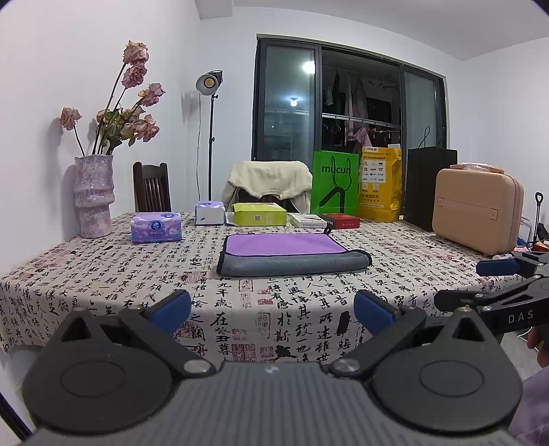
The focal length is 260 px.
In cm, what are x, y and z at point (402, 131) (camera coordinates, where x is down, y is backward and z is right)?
(-111.9, -254.0, 149.9)

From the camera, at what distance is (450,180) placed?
2.236 ft

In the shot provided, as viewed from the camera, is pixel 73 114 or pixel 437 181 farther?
pixel 437 181

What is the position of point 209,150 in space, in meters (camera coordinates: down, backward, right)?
(-0.677, -2.101, -0.546)

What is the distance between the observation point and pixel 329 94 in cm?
347.2

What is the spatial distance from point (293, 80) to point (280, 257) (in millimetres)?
2452

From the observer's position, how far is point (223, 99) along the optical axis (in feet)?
7.172

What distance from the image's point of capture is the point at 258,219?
2.820ft

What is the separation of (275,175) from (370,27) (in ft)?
7.512

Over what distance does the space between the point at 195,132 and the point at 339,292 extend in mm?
2083

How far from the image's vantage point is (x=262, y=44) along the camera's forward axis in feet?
7.144

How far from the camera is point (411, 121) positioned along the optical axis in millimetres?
2549

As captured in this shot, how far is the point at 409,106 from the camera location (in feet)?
8.218

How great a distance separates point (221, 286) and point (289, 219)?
602 mm

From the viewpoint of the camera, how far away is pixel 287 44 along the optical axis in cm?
220.4

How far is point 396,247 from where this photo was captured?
65.7 cm

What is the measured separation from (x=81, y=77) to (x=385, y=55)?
2.994 meters

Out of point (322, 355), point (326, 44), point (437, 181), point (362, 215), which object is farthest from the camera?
point (326, 44)

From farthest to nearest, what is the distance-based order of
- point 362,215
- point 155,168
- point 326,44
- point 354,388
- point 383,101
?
point 383,101, point 326,44, point 155,168, point 362,215, point 354,388

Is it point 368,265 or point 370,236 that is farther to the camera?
point 370,236

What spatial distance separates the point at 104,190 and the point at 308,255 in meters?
0.602

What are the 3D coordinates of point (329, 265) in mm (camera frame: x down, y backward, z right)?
(72, -480, 109)
